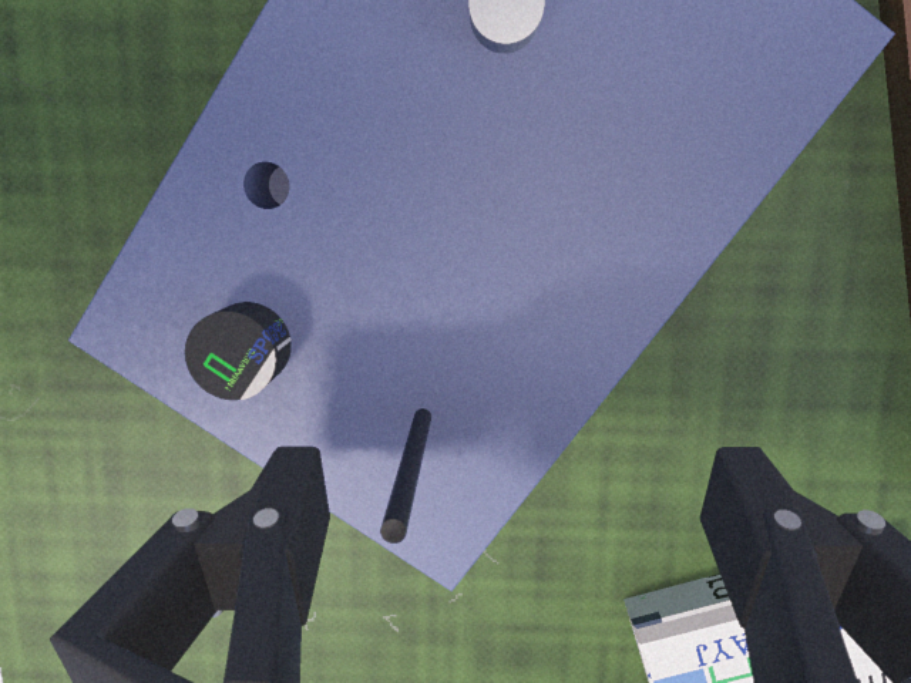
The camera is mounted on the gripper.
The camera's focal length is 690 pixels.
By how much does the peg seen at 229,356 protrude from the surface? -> approx. 0.5 inches
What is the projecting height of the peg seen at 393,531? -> approx. 2.4 inches
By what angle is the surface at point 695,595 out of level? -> approx. 90°
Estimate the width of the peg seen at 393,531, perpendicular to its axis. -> approx. 0.2 inches
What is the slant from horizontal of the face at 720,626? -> approx. 0°
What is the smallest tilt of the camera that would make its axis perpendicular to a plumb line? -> approx. 78°
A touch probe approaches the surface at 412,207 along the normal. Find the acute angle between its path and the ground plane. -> approx. 90°
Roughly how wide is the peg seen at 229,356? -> approx. 0.8 inches
